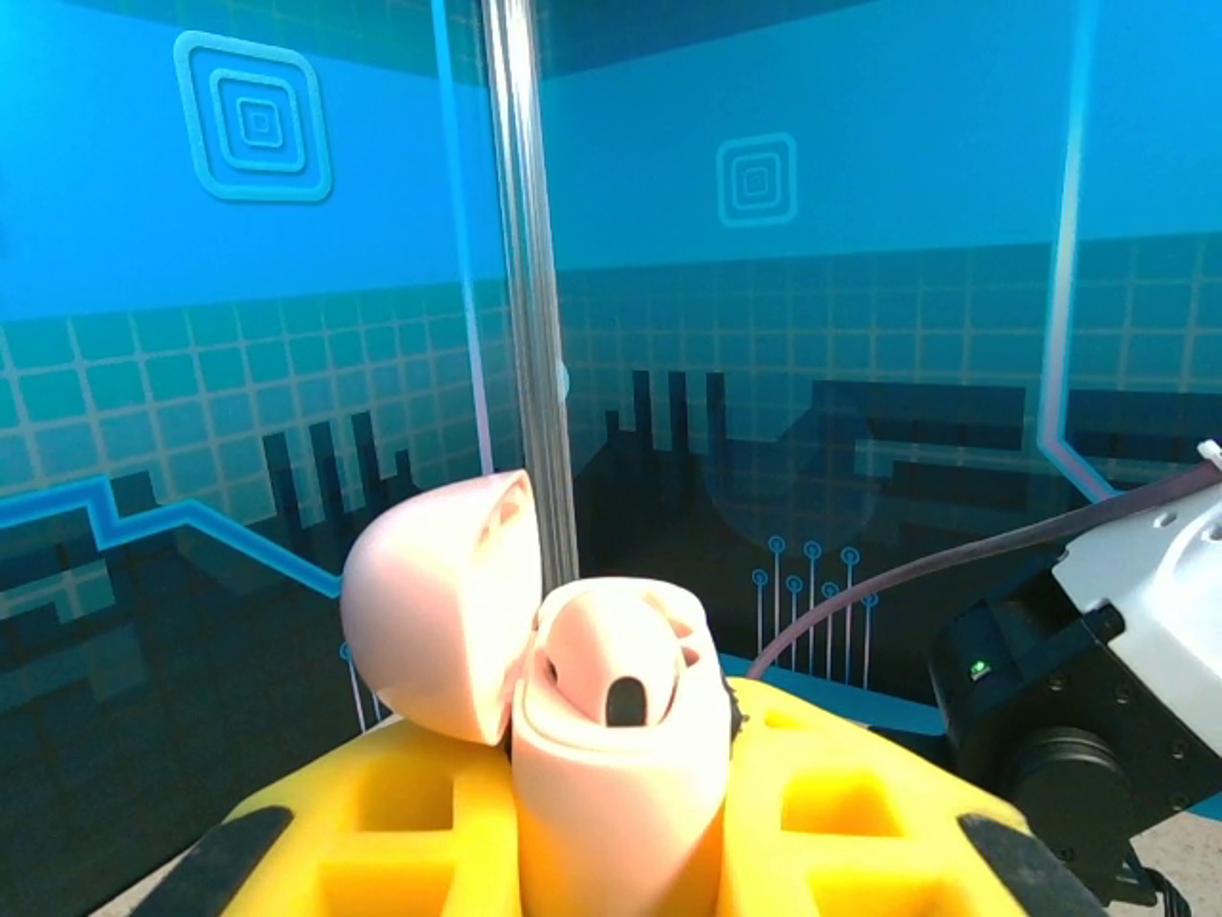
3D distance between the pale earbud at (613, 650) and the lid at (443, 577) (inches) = 0.7
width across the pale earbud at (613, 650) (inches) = 0.5
